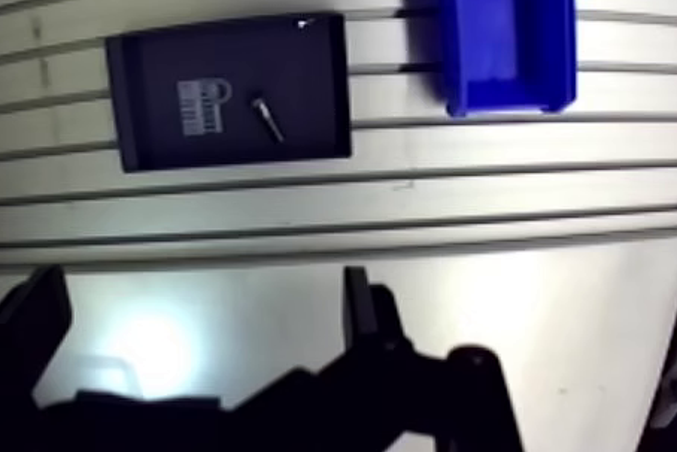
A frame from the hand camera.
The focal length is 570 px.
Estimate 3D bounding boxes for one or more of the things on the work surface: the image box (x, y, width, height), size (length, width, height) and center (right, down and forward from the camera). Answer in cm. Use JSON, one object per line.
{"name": "black tray", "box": [106, 13, 244, 159], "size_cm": [20.6, 13.0, 2.8], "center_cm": [-9.5, -11.5, 48.7]}

